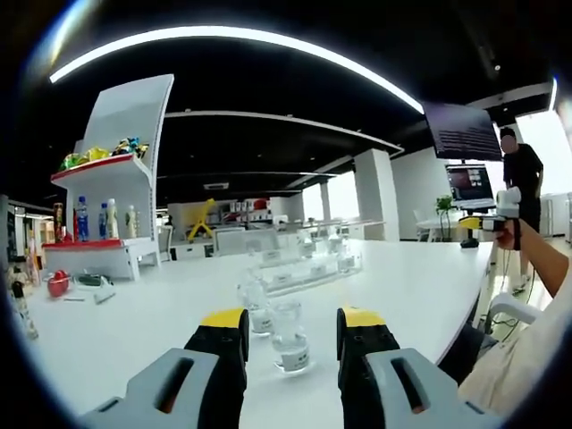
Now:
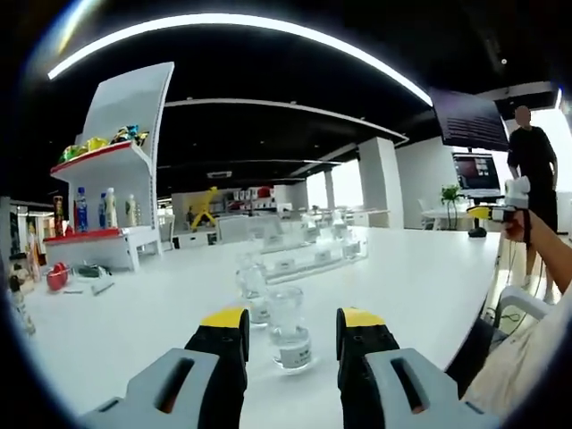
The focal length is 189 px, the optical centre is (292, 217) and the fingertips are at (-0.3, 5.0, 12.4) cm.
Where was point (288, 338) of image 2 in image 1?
[288, 344]
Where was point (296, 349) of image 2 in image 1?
[295, 354]
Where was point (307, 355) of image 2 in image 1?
[305, 359]
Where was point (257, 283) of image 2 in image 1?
[259, 297]
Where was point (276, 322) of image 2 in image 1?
[277, 330]
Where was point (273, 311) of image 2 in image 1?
[274, 320]
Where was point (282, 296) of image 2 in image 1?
[283, 308]
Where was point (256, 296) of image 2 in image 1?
[257, 308]
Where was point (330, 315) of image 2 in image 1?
[326, 324]
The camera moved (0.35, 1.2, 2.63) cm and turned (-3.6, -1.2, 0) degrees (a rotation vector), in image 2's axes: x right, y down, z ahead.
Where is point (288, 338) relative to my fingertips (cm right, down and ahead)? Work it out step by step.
Match in image 1: (288, 344)
Lens distortion: too large to triangulate
Depth by eye ≈ 15.5 cm
Right of the camera ≈ -0.4 cm
Down from the camera ≈ 11.6 cm
Offset = (right, down, depth) - fingertips = (-0.4, 11.6, 15.5) - (-0.3, 5.0, 12.4) = (-0.1, 6.6, 3.1) cm
If I closed now, would that point be between the fingertips? no
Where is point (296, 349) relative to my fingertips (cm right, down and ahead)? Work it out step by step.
Match in image 1: (295, 354)
Lens distortion: too large to triangulate
Depth by eye ≈ 14.6 cm
Right of the camera ≈ 0.4 cm
Down from the camera ≈ 12.3 cm
Offset = (right, down, depth) - fingertips = (0.4, 12.3, 14.6) - (-0.3, 5.0, 12.4) = (0.7, 7.3, 2.2) cm
If I closed now, would that point be between the fingertips? no
